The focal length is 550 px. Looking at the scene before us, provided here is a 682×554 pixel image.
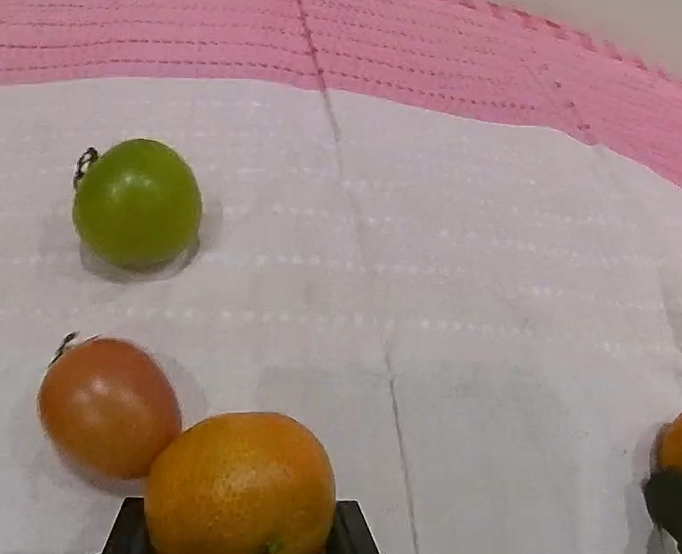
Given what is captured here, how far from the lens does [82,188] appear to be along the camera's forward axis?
13.3 centimetres

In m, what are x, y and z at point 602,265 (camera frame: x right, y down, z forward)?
(0.107, -0.008, 0.207)

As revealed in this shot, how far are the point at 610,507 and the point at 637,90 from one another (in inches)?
12.10

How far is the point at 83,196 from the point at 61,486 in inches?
2.95

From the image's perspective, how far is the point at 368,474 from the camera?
0.132 meters

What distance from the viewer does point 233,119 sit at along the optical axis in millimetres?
202

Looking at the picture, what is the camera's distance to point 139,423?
0.337 feet

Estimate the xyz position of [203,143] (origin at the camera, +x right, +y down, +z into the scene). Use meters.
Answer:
(-0.048, -0.049, 0.191)

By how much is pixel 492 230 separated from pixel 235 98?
0.111 metres

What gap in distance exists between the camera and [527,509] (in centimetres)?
13.7

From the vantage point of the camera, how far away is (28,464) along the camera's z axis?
0.111 m

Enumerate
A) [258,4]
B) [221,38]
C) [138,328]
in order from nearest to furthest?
[138,328]
[221,38]
[258,4]

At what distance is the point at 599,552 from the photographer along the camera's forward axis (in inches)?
5.31

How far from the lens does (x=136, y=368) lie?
10.7cm

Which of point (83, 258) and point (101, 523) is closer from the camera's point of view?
point (101, 523)

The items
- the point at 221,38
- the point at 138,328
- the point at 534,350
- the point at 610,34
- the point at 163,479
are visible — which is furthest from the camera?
the point at 610,34

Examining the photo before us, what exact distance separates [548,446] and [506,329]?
40 millimetres

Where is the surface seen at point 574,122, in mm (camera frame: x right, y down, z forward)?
(127, -86, 271)

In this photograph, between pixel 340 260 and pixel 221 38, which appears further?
pixel 221 38

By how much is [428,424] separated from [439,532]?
3.0cm

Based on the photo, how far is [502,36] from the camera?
0.316 m

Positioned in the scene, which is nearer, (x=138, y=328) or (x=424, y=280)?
(x=138, y=328)

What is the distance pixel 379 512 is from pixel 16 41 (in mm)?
253
